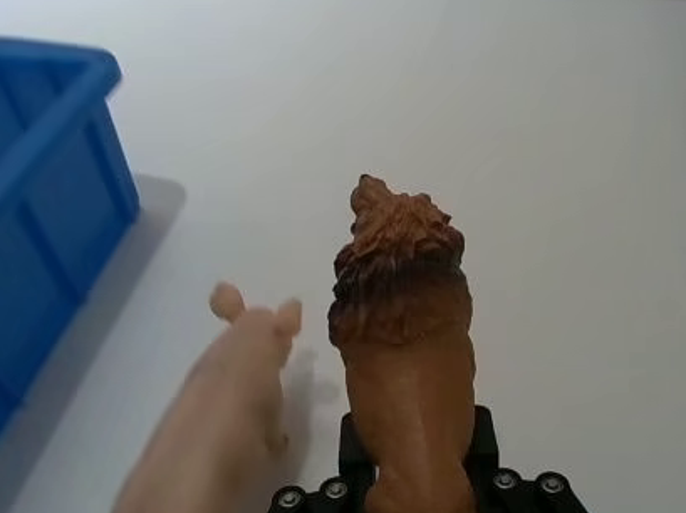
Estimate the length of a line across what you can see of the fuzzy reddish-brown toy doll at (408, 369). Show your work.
Physical size ≈ 2.9 cm
Endpoints: (346, 372), (473, 366)
Size in pixels = √((473 - 346)² + (372 - 366)²) = 127 px
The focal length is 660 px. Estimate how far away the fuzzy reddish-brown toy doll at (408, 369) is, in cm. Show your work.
Depth = focal length · physical size / size in pixels = 660 · 2.9 / 127 = 15.1 cm
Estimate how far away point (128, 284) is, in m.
0.274
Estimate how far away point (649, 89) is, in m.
0.368
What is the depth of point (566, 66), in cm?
38.2
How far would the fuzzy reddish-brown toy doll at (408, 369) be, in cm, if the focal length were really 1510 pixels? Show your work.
Depth = focal length · physical size / size in pixels = 1510 · 2.9 / 127 = 34.5 cm
